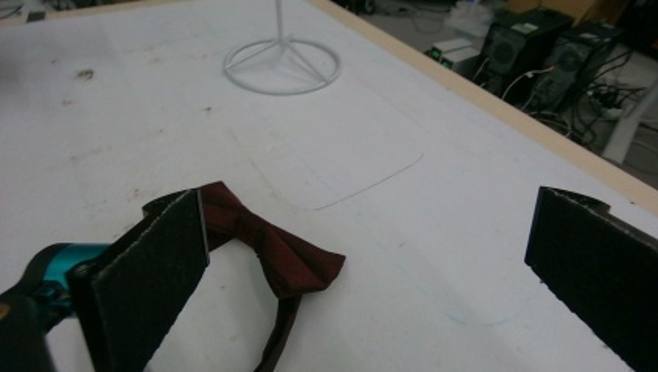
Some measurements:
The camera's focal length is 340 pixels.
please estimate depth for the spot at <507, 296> 212 millimeters
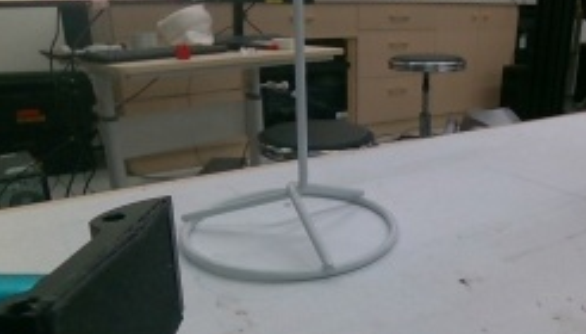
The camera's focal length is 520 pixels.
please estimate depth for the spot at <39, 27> 2819 millimeters
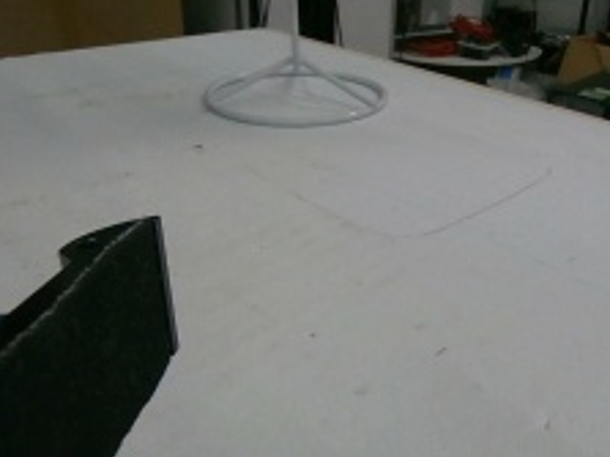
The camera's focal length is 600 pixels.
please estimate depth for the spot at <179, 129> 399 millimeters
